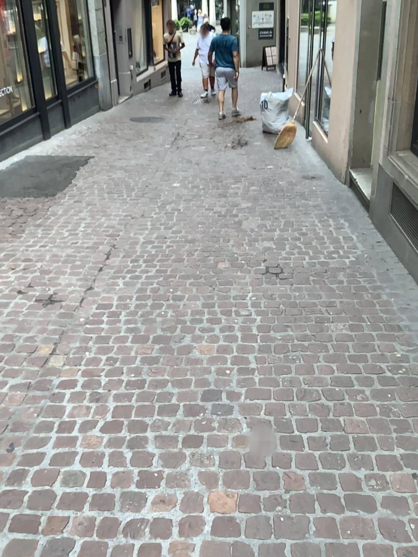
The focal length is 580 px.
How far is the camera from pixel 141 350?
3.12 m

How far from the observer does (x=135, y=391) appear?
2770 mm

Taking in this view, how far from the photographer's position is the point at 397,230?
390cm

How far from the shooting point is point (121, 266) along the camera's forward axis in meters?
4.22

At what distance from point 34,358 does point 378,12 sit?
351 cm

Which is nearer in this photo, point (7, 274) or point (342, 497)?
point (342, 497)

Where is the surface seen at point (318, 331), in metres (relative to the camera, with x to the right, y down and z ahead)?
(0.60, 0.29, 3.23)

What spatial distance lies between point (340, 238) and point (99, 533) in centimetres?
316

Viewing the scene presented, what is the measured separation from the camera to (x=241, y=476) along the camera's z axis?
223 cm

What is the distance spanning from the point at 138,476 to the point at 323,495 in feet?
2.25

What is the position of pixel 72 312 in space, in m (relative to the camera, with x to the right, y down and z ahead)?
(-0.83, 0.21, 3.55)

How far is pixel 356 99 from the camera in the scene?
488 centimetres

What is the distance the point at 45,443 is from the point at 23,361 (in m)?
0.70

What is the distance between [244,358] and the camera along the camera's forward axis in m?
3.01

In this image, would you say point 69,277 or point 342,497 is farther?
point 69,277

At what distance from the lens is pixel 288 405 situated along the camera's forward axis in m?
2.62

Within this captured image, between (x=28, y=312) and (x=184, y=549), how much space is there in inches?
79.8

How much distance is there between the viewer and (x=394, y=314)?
337 centimetres

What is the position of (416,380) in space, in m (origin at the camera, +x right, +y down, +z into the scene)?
(0.95, 0.46, 2.73)

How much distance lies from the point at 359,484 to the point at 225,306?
1578mm
